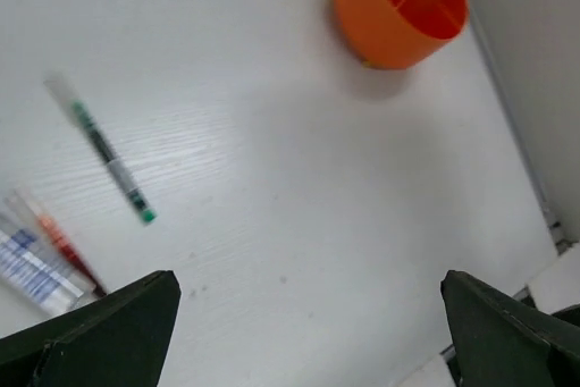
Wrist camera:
With pixel columns counted from the left edge, is the bottle near (8,250)'s column minus the centre column negative or positive?

negative

Holding the bottle near (8,250) still, which way must the gripper be shifted, left or right as the camera sees it, to end up at the bottle near (8,250)?

left

